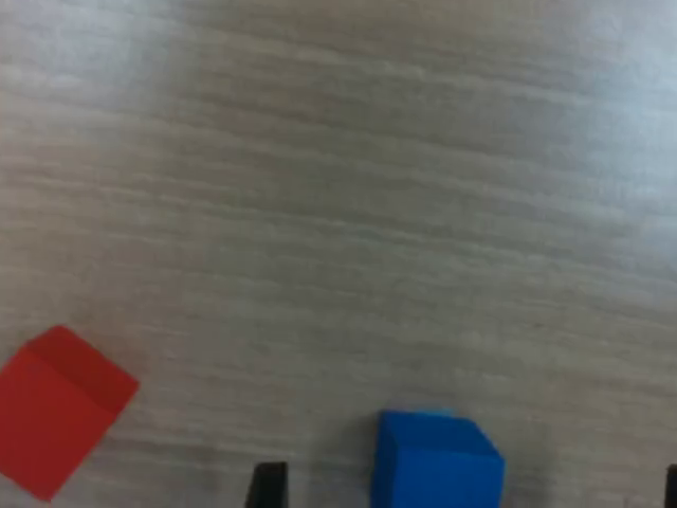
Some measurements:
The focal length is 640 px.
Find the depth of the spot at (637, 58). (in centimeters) 16.7 centimeters.
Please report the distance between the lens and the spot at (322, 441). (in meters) 0.171 meters.
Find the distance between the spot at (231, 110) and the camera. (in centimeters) 16.1 centimeters.
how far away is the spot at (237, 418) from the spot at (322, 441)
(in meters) 0.023 meters.
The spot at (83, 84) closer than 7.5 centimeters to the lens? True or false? False.
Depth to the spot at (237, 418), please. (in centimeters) 16.9 centimeters.
